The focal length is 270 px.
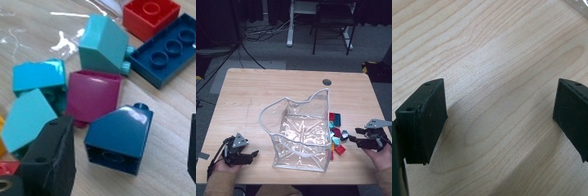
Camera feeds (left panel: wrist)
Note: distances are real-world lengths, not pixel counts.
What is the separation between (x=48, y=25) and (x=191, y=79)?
0.124 meters

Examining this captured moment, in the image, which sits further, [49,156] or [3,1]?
[3,1]

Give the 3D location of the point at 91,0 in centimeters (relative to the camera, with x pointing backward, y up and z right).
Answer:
(-24.3, 8.5, -0.5)

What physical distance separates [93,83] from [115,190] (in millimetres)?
65

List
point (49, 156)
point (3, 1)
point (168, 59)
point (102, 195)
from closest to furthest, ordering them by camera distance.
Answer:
point (49, 156)
point (102, 195)
point (168, 59)
point (3, 1)

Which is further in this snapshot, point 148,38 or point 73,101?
point 148,38

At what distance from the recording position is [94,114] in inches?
6.33

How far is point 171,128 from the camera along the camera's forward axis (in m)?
0.174

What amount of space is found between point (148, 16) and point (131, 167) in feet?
0.401

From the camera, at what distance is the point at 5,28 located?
0.755ft

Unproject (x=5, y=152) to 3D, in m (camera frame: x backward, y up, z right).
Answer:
(-0.166, -0.034, -0.057)

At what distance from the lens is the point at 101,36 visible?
0.178 m

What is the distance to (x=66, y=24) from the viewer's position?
0.230 m

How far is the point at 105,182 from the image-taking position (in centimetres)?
15.7

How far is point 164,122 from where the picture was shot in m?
0.177

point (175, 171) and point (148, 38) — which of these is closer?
point (175, 171)

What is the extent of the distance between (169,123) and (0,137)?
106 millimetres

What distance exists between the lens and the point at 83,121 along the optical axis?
0.164 m

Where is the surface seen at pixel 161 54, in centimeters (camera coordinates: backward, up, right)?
(-19.5, 3.1, 4.6)

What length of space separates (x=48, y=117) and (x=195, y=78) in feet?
0.367

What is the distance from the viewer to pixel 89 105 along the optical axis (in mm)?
161

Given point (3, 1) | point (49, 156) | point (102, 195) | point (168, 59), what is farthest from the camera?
point (3, 1)

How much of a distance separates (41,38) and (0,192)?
0.175 metres
